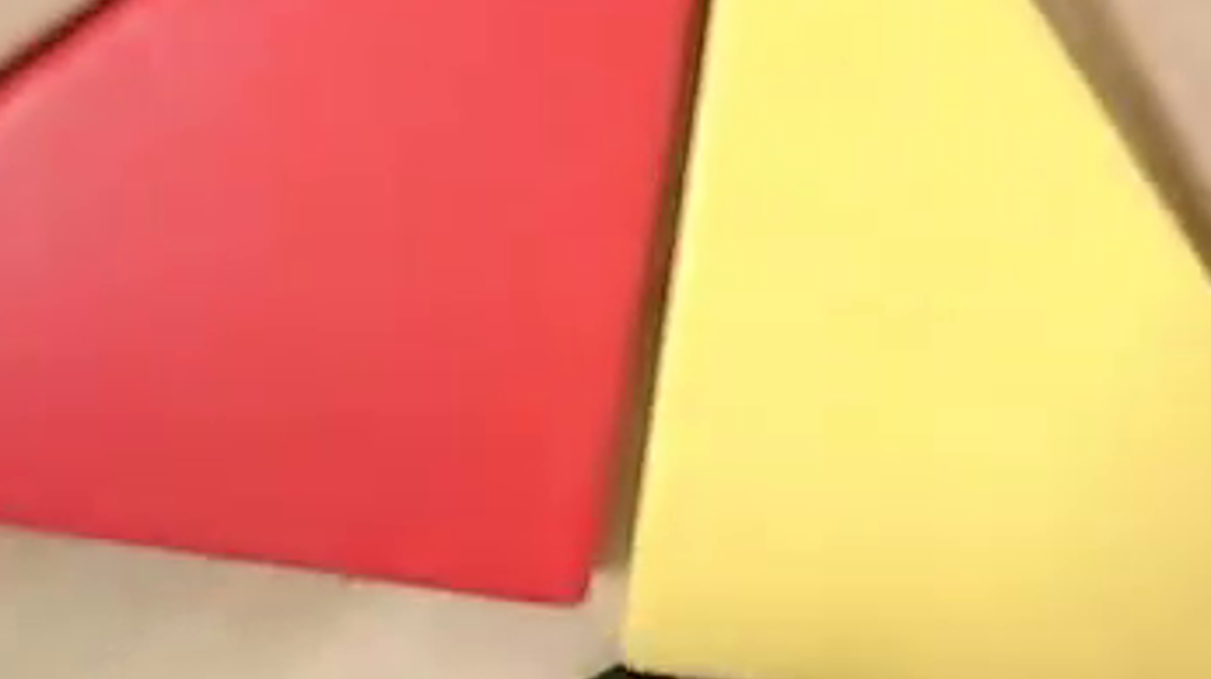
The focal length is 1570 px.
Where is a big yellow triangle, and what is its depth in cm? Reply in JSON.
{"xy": [974, 428], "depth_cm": 11.0}
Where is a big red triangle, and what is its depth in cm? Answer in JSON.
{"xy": [278, 257], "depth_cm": 10.2}
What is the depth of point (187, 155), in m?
0.10
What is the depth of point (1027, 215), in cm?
10.6
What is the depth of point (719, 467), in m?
0.11
